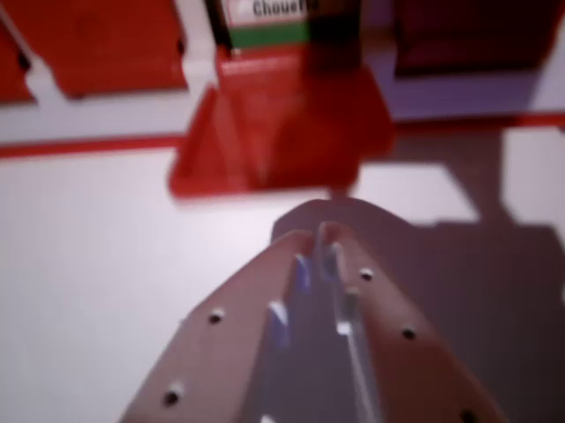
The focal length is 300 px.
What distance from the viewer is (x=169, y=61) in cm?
5.8

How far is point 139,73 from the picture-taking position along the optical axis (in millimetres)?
60

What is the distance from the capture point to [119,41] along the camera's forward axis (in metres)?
0.056

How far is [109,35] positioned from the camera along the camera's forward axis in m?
0.055
